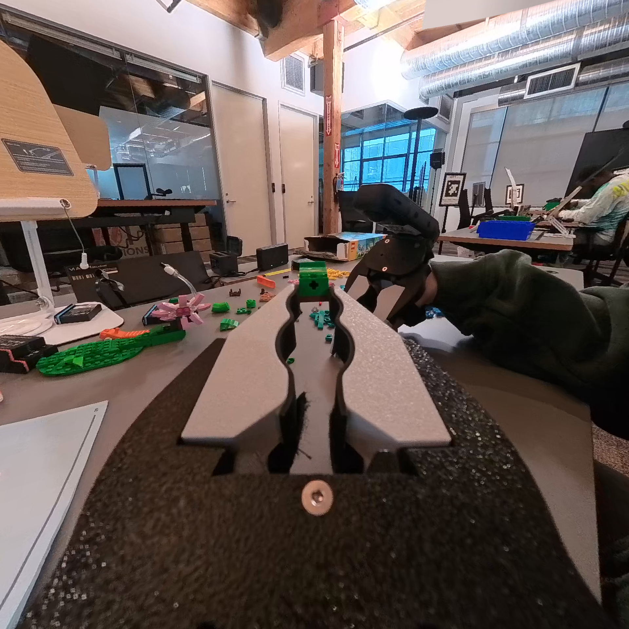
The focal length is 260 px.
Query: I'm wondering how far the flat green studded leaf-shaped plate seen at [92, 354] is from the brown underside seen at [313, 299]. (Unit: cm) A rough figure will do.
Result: roughly 29 cm
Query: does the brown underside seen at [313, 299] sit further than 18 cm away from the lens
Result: no
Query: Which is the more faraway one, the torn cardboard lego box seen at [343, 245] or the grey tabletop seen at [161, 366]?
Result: the torn cardboard lego box
